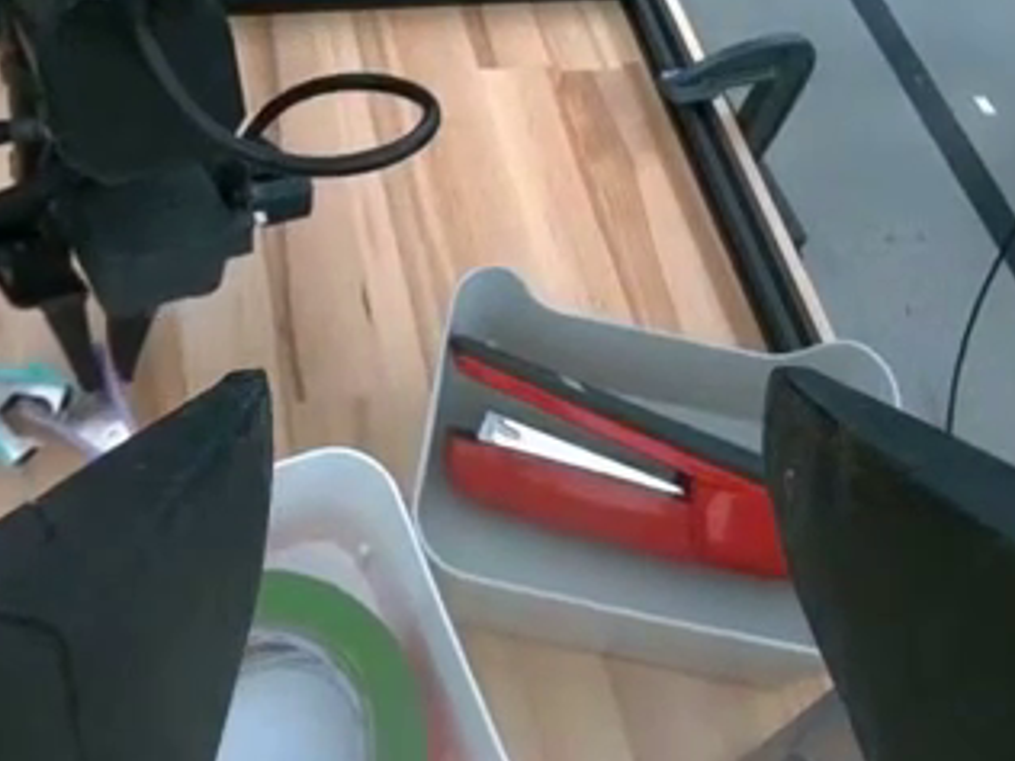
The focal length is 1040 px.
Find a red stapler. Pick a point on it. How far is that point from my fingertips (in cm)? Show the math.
Where the fingertips would meet: at (534, 410), depth: about 10.9 cm
Red stapler: at (573, 457), depth: about 44.5 cm
Ahead = object depth - fingertip depth = 44.5 - 10.9 = 33.6 cm
Right of the fingertips: about 4.9 cm
Down from the fingertips: about 7.8 cm
Distance = sqrt(ahead^2 + right^2 + down^2) = sqrt(33.6^2 + 4.9^2 + 7.8^2) = 34.8 cm
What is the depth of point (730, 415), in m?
0.50
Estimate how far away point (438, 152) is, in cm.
58.6
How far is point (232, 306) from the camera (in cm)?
51.3
